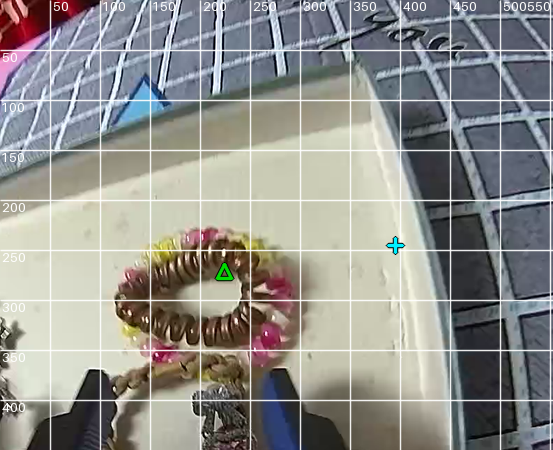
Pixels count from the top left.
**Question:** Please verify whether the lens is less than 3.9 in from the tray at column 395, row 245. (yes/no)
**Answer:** No.

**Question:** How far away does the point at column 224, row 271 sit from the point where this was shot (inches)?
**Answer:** 6.6 in.

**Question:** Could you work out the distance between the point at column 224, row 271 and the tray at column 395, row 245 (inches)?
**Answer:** 2.6 in.

